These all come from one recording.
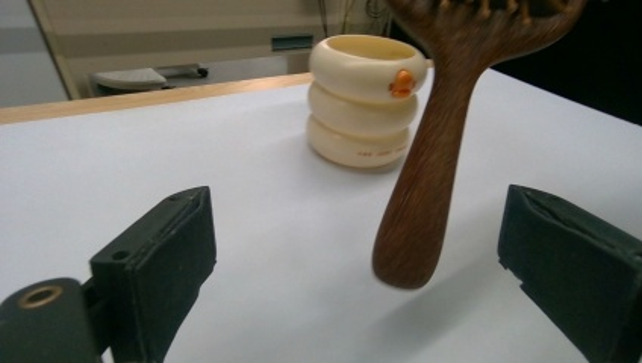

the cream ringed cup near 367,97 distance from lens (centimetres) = 26
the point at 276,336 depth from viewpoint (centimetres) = 18
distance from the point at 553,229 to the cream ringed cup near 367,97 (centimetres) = 20
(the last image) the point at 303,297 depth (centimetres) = 20
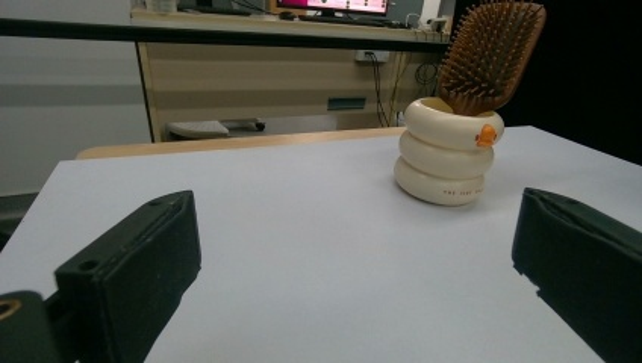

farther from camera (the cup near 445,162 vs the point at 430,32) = point at 430,32
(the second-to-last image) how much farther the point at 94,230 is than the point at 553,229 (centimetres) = 15
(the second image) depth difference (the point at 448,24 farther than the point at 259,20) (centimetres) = 31
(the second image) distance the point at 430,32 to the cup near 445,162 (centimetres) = 149
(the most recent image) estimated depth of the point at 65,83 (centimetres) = 114
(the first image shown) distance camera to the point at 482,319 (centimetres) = 19
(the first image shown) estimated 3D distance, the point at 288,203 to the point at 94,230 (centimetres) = 14
